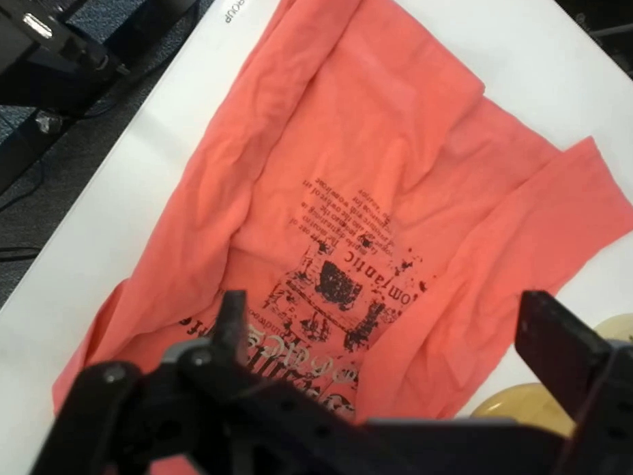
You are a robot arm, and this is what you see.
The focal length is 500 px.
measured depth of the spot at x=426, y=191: 49.0 cm
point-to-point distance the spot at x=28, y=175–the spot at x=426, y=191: 103.3 cm
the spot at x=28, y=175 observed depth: 114.7 cm
